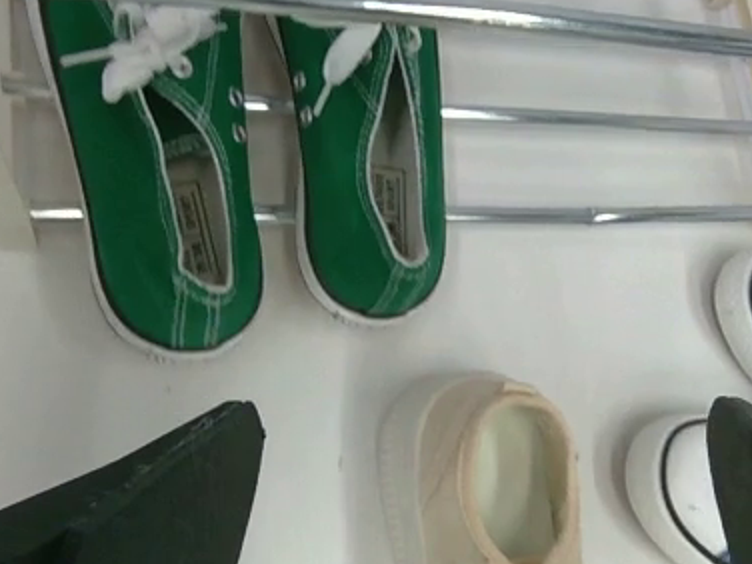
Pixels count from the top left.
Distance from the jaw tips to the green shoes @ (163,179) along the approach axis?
Roughly 0.150 metres ahead of the tips.
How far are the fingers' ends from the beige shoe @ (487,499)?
Roughly 0.190 metres.
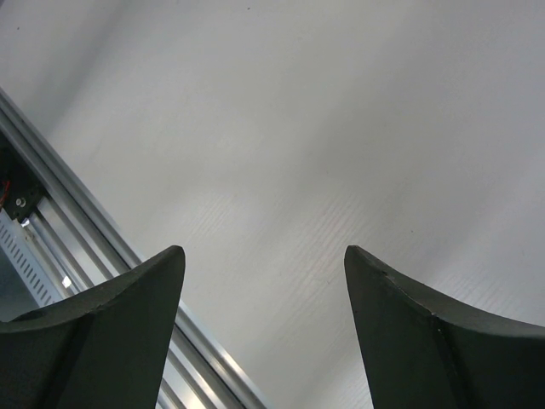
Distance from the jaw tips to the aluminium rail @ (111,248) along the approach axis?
Roughly 0.153 metres ahead of the tips.
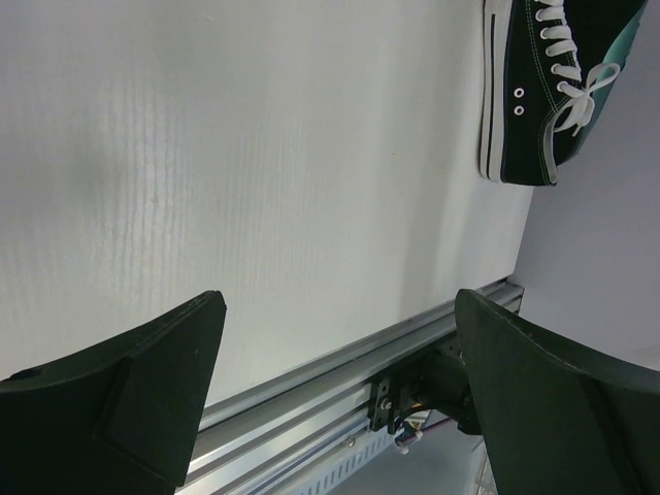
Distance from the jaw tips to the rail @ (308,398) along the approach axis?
Roughly 0.045 metres ahead of the tips.
